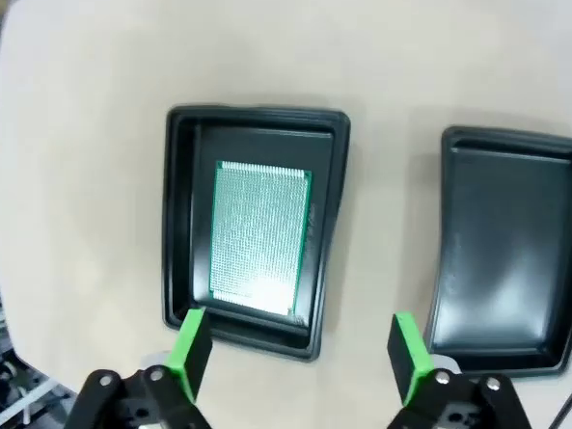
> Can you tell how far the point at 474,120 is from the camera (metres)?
Maybe 0.221 metres.
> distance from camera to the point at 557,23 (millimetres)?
I'd say 183 millimetres.
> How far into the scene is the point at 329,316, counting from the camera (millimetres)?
Approximately 275 millimetres.
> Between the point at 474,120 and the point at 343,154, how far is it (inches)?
Approximately 4.1 inches.
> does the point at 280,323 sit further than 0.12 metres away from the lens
Yes.
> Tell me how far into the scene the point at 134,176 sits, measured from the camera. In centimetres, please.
Depth: 30.4 centimetres.
